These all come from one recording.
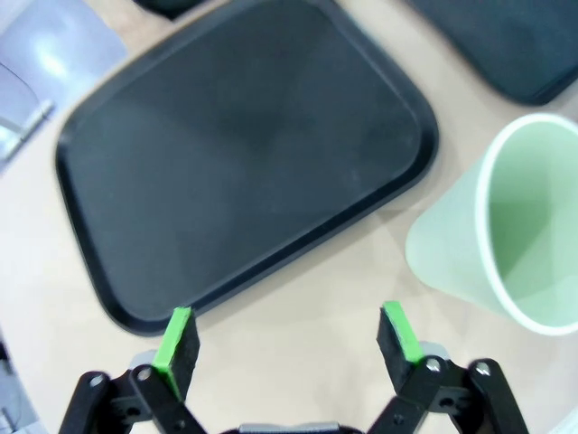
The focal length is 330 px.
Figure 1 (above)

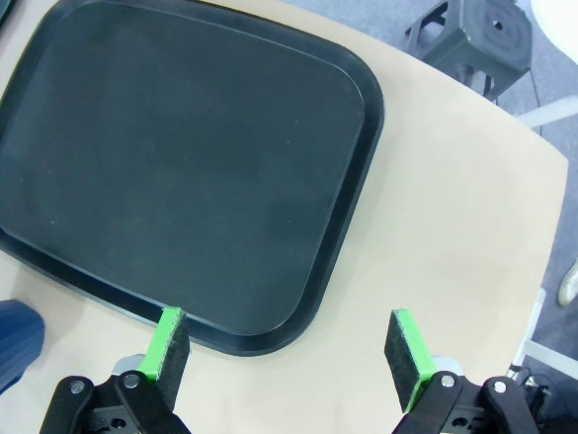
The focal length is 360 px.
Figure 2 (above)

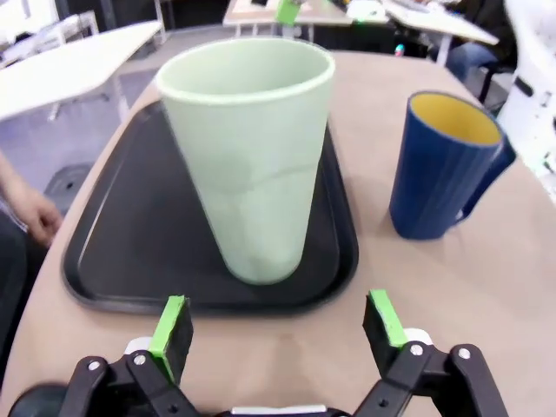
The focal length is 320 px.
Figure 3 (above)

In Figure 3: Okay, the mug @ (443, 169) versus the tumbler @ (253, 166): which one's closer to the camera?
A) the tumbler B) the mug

A

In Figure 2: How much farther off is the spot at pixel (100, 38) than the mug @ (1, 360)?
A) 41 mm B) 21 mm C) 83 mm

C

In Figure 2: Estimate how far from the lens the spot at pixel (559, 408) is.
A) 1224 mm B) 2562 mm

A

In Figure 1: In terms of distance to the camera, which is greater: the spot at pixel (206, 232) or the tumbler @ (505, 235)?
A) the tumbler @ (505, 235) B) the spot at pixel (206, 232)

B

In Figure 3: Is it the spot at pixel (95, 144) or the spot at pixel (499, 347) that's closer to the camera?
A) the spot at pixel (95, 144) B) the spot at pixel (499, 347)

B

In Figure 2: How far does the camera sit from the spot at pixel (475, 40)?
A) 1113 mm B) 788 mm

B

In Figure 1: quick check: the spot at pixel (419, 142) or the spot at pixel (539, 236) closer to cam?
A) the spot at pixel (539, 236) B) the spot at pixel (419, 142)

A

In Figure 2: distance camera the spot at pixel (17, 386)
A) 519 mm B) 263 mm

B

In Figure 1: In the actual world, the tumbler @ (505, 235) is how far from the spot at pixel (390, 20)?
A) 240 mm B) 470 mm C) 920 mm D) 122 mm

A

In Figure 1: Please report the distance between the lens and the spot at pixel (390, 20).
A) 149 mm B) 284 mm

B

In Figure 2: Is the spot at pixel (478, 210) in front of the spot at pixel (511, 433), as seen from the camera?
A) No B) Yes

A

